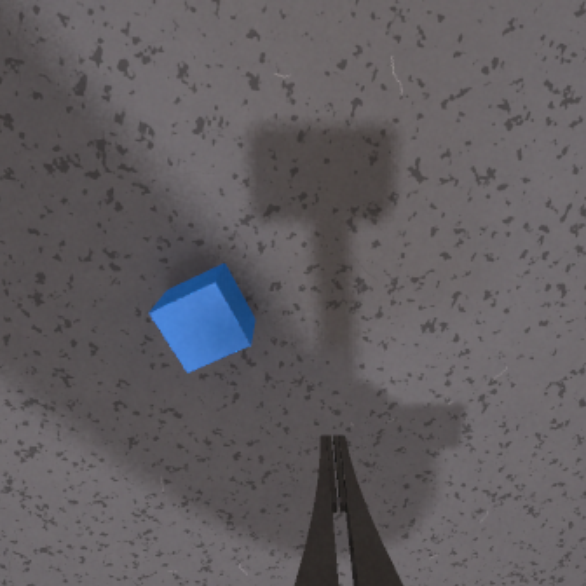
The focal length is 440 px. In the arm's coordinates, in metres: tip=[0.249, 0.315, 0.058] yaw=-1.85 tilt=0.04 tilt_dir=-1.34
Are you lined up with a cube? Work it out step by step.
Cube: at (204, 318)
Going straight down, the gripper lands at: (322, 375)
Error right in the picture: about -0.049 m
Error up in the picture: about 0.044 m
Picture right, in the arm's axes = (cos(yaw), sin(yaw)) = (cos(-1.85), sin(-1.85)) = (-0.276, -0.961)
Picture up, in the arm's axes = (-sin(yaw), cos(yaw)) = (0.961, -0.276)
Move = error right * picture right + error up * picture up = -0.049 * (-0.276, -0.961) + 0.044 * (0.961, -0.276) = (0.056, 0.035) m
New position = tip + move = (0.249, 0.315) + (0.056, 0.035) = (0.305, 0.350) m
Length of the move = sqrt(0.056^2 + 0.035^2) = 0.066 m
Lined up (within 0.02 m)? 0.066 >= 0.02, so no
